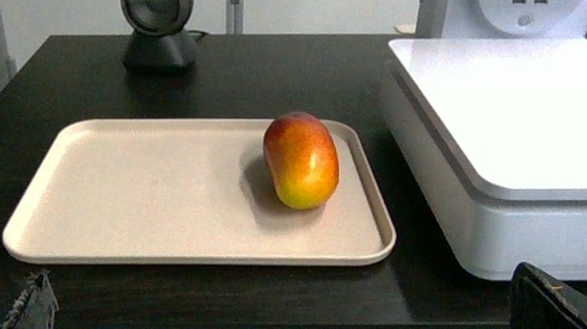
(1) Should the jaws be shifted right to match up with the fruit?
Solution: Yes.
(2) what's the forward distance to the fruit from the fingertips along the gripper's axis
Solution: 0.331m.
